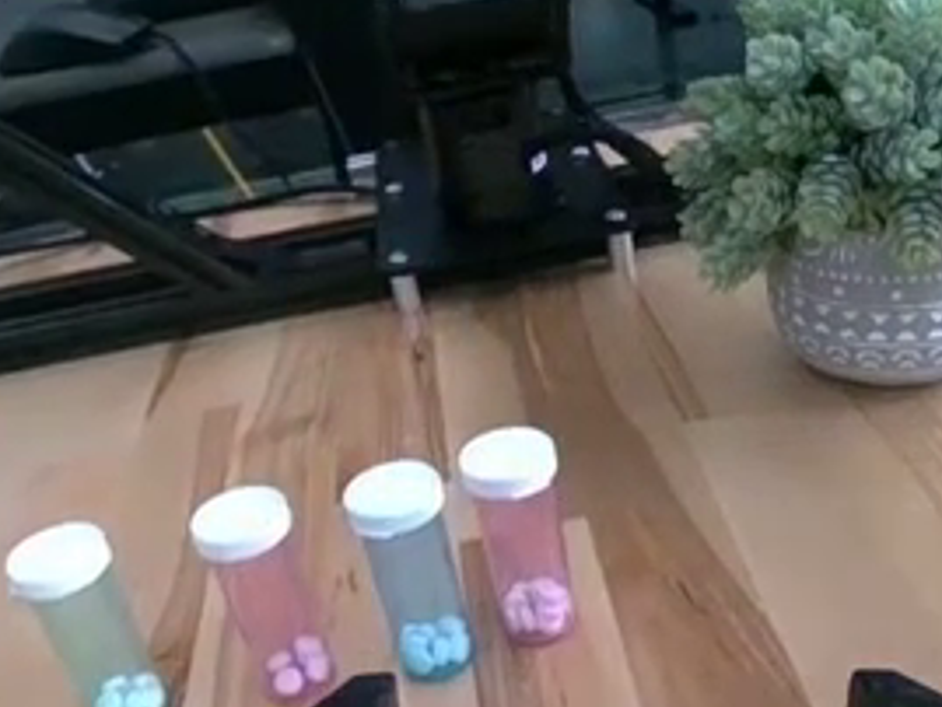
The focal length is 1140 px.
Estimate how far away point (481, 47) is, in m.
0.501
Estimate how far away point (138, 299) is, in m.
0.569
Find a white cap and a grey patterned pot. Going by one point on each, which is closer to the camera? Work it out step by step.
White cap: pixel (506, 463), depth: about 30.7 cm
Grey patterned pot: pixel (887, 327), depth: about 39.3 cm
Comparison: 30.7 < 39.3
Answer: white cap
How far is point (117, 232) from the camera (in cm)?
53.3
